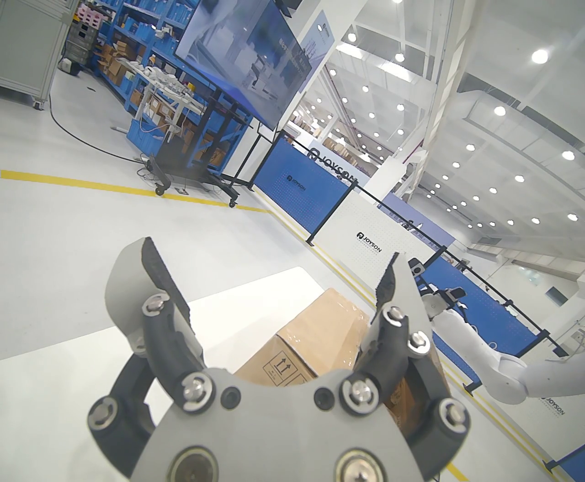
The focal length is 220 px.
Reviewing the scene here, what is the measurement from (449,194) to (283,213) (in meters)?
5.25

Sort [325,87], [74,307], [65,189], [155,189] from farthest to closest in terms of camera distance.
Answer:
[325,87]
[155,189]
[65,189]
[74,307]

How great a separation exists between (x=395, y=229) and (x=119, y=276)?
3.21m

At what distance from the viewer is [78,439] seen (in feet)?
0.67

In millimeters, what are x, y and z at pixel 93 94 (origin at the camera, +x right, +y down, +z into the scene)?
(-2722, -2204, 2964)

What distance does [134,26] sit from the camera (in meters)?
3.06

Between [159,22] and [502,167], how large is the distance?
23.137 ft

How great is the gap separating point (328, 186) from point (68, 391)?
328.7cm

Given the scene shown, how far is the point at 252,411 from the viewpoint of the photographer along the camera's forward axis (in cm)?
5.4

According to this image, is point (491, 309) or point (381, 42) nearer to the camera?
point (491, 309)

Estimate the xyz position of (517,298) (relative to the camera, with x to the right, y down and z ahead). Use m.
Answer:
(4.893, 1.097, 4.141)

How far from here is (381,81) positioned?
15.401ft

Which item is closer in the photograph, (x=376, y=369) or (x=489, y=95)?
(x=376, y=369)

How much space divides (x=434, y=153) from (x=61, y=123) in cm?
746.9

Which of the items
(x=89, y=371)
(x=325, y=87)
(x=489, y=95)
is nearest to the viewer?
(x=89, y=371)

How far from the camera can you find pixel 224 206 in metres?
2.63

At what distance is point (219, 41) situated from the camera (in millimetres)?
1561

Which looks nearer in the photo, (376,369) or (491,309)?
(376,369)

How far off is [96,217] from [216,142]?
1.66m

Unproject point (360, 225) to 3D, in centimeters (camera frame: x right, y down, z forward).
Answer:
(113.9, -27.7, 306.2)

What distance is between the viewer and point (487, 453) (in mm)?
1808

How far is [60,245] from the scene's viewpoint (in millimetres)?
1038

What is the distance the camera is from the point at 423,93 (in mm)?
4402
